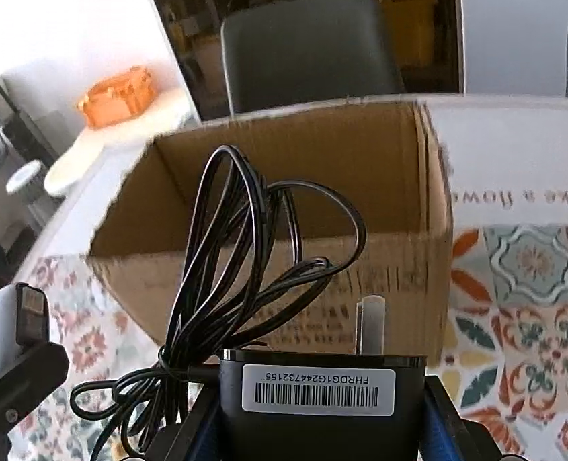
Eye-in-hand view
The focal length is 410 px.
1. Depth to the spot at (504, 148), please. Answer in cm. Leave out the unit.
46.8
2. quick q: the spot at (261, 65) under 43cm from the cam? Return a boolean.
false
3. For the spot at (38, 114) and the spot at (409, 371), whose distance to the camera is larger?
spot at (38, 114)
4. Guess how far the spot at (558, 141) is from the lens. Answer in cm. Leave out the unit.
45.6
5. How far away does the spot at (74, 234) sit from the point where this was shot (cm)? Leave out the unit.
57.9
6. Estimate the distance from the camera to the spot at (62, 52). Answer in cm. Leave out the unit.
157.4
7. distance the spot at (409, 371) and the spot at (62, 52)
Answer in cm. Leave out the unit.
201.0
